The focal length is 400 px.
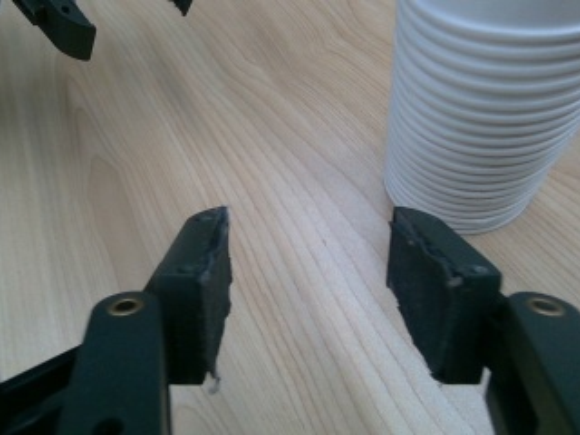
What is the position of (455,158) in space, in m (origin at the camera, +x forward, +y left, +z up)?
(0.150, -0.063, 0.022)

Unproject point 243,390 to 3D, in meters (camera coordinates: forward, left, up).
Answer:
(0.169, 0.020, -0.075)

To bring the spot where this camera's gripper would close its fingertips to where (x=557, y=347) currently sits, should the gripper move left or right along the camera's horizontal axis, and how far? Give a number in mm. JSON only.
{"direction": "right", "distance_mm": 33}

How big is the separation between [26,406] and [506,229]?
195 mm

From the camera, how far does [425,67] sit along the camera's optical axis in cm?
12.7

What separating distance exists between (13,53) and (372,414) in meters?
0.414

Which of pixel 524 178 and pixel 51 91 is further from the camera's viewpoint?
pixel 51 91

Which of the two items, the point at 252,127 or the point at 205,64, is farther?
the point at 205,64

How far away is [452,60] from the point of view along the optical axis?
11.9 centimetres

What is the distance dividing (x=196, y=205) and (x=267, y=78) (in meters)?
0.109

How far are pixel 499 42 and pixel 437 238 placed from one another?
0.065m

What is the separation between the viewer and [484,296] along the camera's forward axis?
70 millimetres

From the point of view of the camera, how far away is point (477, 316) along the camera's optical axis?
7.2 cm

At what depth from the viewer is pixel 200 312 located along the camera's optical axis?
7.1 cm

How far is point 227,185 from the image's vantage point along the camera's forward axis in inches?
9.05

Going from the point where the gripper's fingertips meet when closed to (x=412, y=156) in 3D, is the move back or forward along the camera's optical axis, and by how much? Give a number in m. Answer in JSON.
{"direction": "forward", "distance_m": 0.052}

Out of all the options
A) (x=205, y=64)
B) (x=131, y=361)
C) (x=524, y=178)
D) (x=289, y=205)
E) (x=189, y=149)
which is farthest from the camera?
(x=205, y=64)

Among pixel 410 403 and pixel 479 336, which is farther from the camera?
pixel 410 403

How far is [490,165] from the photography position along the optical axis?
0.149 meters

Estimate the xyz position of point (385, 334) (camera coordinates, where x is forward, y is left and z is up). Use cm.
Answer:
(17.3, -4.1, -5.1)

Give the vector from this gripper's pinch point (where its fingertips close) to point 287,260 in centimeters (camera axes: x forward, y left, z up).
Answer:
(8.6, 0.7, -1.5)

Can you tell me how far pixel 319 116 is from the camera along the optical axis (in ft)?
0.810

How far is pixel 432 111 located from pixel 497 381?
0.097 meters

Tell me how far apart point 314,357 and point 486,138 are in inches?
4.36

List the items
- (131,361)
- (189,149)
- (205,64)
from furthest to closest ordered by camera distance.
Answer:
(205,64)
(189,149)
(131,361)

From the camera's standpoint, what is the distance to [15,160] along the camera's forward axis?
274 millimetres

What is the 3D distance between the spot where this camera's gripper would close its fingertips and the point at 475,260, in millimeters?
48
